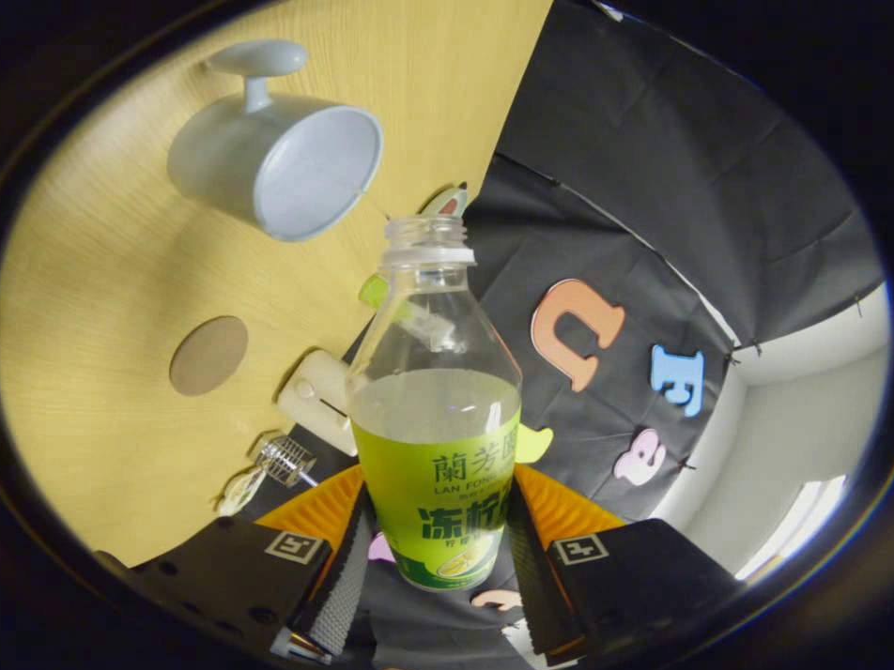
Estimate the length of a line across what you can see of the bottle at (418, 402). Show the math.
Physical span ≈ 5.9 cm
Edges: (348, 402), (520, 402)
Span in pixels = 520 − 348 = 172 px
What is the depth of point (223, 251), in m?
0.203
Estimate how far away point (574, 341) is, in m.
0.809
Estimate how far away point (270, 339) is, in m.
0.412
